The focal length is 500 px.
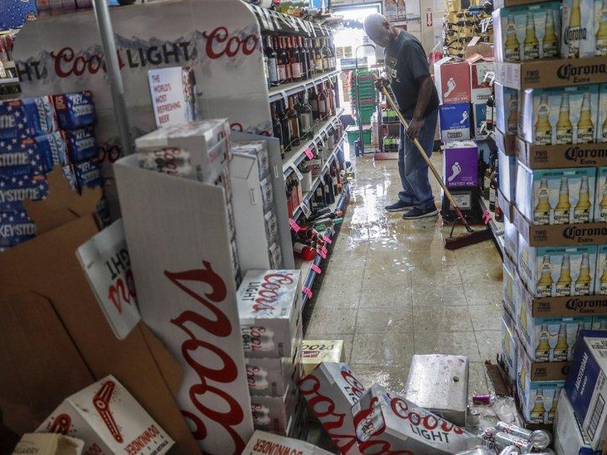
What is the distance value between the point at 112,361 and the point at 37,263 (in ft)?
1.45

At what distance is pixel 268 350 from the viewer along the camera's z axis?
6.66ft

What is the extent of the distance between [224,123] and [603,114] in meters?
1.55

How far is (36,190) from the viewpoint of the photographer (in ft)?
7.32

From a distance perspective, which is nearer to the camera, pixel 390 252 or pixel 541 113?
pixel 541 113

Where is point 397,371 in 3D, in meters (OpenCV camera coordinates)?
(0.58, 0.89, 3.04)

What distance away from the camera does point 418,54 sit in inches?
216

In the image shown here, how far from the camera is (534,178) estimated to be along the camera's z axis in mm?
2096

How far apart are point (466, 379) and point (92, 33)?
2730 mm

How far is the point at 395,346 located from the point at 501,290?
118 cm

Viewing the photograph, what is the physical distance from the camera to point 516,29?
2.14 meters

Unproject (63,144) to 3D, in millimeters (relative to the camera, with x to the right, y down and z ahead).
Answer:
(-1130, -391, 2362)

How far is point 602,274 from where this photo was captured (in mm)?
2169

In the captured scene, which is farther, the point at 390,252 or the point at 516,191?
the point at 390,252

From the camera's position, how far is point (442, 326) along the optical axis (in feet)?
11.5

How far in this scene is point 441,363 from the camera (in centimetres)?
273

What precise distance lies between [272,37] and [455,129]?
264cm

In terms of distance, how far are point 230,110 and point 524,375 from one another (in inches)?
83.4

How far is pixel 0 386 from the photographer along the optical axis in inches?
75.5

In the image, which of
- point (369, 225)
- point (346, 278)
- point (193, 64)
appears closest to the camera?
point (193, 64)

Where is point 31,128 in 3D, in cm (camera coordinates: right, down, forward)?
(-117, -43, 216)

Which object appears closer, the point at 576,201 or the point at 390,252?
the point at 576,201

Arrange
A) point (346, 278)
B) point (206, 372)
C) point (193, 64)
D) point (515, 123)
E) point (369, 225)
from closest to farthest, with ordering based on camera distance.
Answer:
point (206, 372), point (515, 123), point (193, 64), point (346, 278), point (369, 225)
